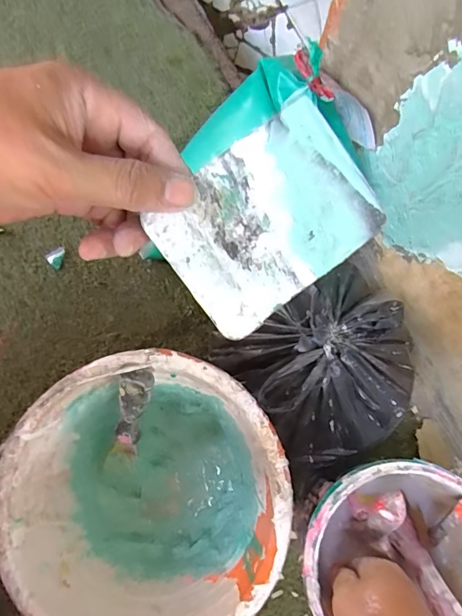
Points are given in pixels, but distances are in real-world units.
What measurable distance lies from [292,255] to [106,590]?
1.214 feet

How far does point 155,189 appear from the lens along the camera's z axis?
0.631ft

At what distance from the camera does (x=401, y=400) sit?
42.4 cm

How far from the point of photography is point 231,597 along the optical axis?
0.365 m

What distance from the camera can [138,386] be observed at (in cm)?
37.9

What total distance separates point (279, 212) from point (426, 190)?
23.8cm

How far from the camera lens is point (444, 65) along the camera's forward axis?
1.029 ft

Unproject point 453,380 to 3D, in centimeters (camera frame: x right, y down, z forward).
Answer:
(24.6, 8.0, 48.2)

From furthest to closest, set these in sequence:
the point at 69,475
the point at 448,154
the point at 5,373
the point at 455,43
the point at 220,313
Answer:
the point at 5,373, the point at 69,475, the point at 448,154, the point at 455,43, the point at 220,313

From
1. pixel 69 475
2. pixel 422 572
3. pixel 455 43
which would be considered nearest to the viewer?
pixel 455 43

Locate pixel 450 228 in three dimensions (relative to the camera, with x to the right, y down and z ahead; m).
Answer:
(0.195, -0.071, 0.388)

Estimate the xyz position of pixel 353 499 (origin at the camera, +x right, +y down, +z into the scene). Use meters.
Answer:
(0.123, 0.192, 0.438)

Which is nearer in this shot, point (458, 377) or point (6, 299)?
point (458, 377)

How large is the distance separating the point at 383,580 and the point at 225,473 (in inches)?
8.75

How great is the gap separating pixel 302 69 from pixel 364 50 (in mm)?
57

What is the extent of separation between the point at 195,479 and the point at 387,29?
0.480 meters

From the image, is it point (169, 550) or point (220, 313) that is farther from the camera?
point (169, 550)

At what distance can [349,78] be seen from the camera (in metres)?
0.421

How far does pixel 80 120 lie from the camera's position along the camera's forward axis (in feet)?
0.624

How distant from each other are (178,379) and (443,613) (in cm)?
29.3

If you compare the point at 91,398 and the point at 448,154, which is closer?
the point at 448,154

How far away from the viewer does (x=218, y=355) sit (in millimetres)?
460

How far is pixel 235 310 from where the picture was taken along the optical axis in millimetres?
217
